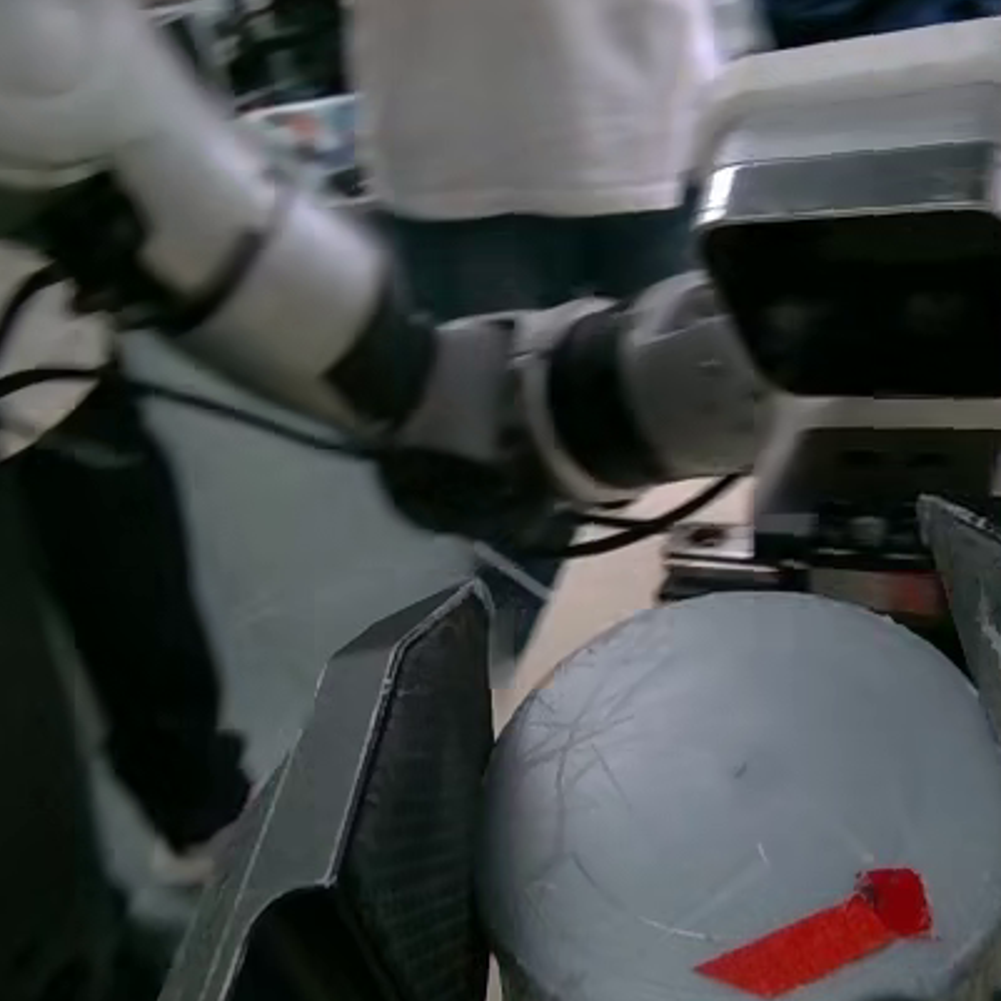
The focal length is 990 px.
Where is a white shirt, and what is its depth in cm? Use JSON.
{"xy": [537, 66], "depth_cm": 96.4}
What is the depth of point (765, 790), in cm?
8.2
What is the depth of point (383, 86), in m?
0.975
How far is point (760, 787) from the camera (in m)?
0.083
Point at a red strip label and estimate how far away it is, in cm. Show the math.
Location: (887, 914)
Edges: (714, 980), (924, 892)
Size in the image = √((924 − 714)² + (980 − 892)²) = 228 px
Physical size ≈ 1.7 cm
Distance = focal length × physical size / size in the image = 990 × 1.7 / 228 = 7.4 cm
